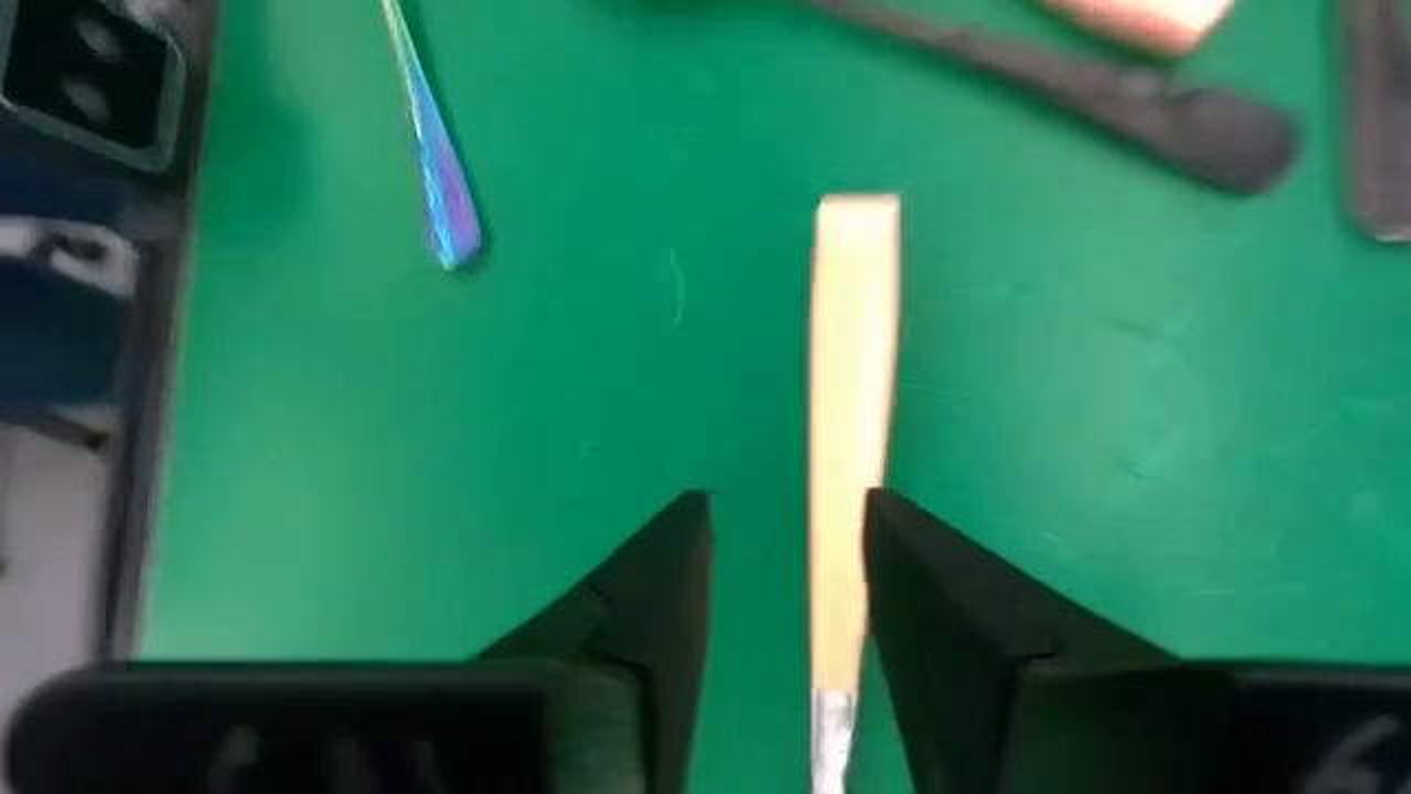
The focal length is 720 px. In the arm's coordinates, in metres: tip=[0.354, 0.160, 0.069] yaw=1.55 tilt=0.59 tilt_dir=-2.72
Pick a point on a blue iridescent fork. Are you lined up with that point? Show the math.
Blue iridescent fork: pixel (448, 201)
Where the gripper would land: (825, 521)
Offset right in the image ~ -0.104 m
Offset up in the image ~ 0.088 m
Image right, in the arm's axes = (cos(yaw), sin(yaw)) = (cos(1.55), sin(1.55)) = (0.021, 1.000)
Image up, in the arm's axes = (-sin(yaw), cos(yaw)) = (-1.000, 0.021)
Move = offset right * image right + offset up * image up = -0.104 * (0.021, 1.000) + 0.088 * (-1.000, 0.021) = (-0.090, -0.102) m
Goal = tip + move = (0.354, 0.160) + (-0.090, -0.102) = (0.264, 0.058) m
Distance to move = sqrt((-0.090)**2 + (-0.102)**2) = 0.136 m
Lined up (within 0.02 m)? 0.136 >= 0.02, so no
